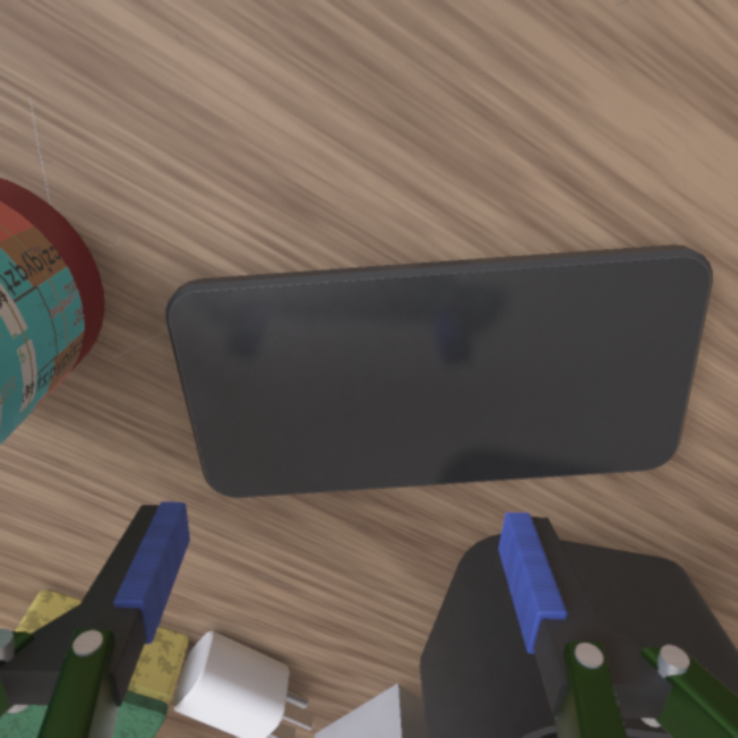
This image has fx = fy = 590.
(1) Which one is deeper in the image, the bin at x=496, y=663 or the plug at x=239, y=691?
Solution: The plug
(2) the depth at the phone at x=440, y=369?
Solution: 17.6 cm
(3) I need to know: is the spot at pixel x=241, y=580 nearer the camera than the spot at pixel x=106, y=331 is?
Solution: No
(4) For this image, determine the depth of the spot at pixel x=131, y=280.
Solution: 17.1 cm
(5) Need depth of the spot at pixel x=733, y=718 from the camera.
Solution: 9.4 cm
